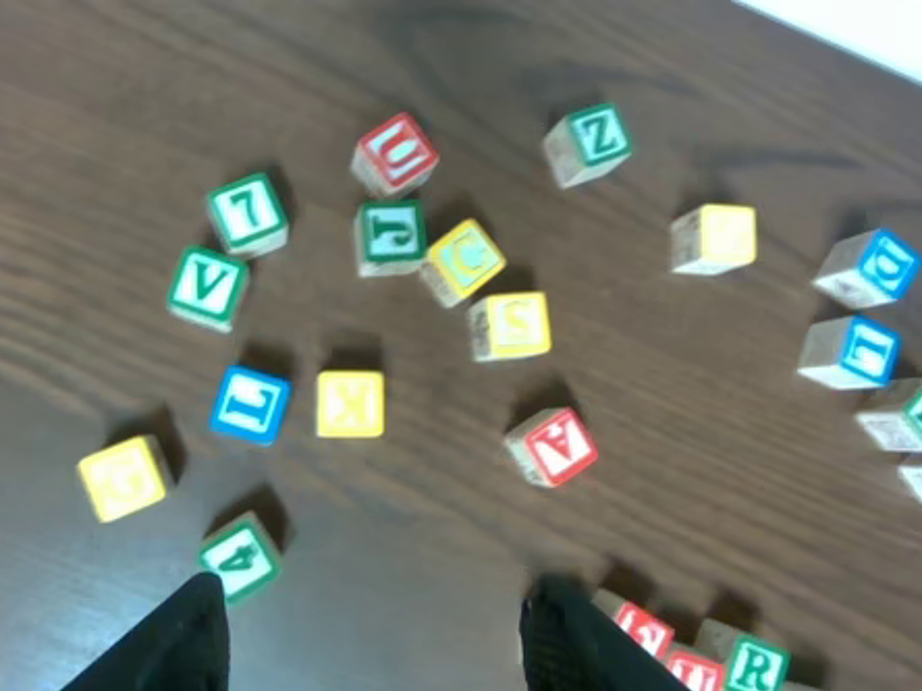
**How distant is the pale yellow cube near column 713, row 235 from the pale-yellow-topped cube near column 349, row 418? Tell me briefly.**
About 21.2 cm apart.

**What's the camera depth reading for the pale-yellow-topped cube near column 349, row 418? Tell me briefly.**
Its depth is about 31.7 cm.

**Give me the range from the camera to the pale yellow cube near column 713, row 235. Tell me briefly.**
34.9 cm.

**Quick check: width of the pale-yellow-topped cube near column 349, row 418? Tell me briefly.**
Something like 3.0 cm.

